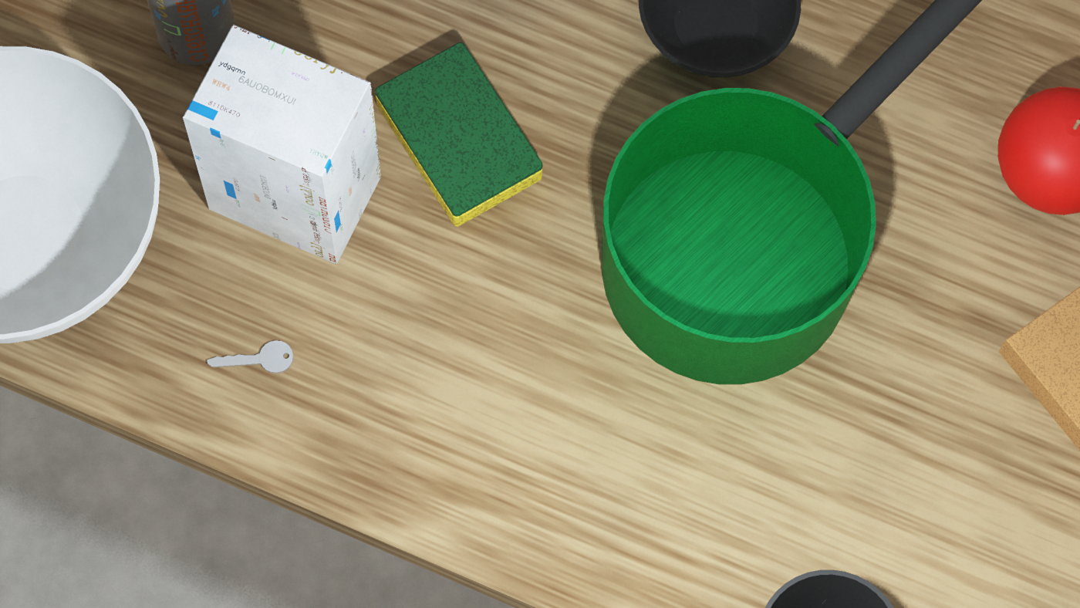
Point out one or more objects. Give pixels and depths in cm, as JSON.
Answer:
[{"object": "key", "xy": [265, 358], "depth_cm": 166.3}, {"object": "pot", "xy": [748, 220], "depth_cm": 169.9}]

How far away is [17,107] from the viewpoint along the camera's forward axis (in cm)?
168.7

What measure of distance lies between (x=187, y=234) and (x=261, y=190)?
10.1 centimetres

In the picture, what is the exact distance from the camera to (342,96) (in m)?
1.559

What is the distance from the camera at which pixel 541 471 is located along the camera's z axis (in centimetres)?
164.5

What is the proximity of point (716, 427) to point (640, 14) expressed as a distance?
11.12 inches

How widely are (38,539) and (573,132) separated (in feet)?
3.468

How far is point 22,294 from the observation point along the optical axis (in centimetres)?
167.2

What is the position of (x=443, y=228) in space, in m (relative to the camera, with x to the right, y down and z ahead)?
(-0.063, -0.050, 1.698)

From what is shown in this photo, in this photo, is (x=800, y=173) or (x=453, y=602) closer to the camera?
(x=800, y=173)

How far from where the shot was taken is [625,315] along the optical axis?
5.392 ft

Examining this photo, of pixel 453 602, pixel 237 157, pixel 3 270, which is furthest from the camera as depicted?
pixel 453 602

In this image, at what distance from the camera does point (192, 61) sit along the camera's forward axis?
1.722 metres

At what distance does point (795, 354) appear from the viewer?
1.634 metres

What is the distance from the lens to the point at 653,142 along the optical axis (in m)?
1.658

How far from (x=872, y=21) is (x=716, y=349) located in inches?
11.59

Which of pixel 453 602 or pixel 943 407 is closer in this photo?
pixel 943 407

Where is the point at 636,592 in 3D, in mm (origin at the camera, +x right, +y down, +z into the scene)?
(60, 181, 1620)
